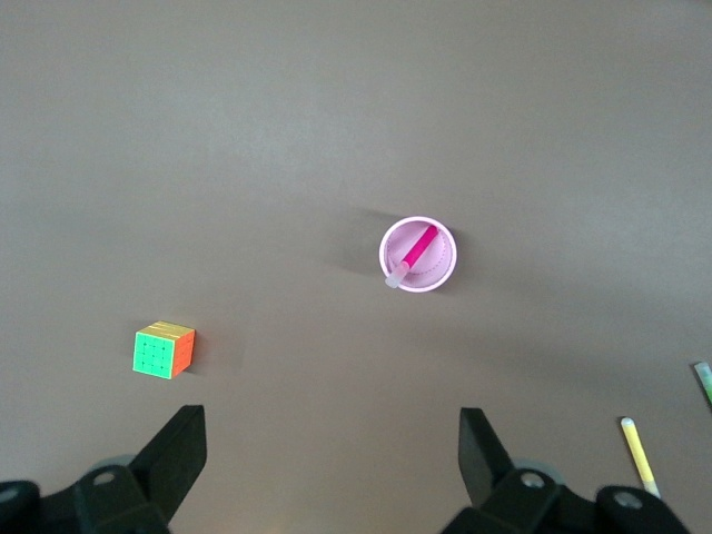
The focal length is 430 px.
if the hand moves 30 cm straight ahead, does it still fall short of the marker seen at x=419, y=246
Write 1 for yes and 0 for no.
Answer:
1
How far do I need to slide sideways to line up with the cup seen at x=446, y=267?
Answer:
That's 4.6 in right.
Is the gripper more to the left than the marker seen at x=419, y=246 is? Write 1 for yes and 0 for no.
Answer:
1
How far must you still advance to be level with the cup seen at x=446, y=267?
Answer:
14.4 in from the fingertips.
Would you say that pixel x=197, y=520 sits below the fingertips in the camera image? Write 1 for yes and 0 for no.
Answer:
1.
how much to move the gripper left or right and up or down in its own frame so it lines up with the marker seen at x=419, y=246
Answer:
The gripper should go 3.4 in right and 2.4 in up.
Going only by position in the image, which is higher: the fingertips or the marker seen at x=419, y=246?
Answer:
The marker seen at x=419, y=246 is higher in the image.
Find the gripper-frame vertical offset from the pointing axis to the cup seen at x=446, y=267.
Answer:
The up/down move of the end effector in its own frame that lines it up with the cup seen at x=446, y=267 is 1.4 in up.
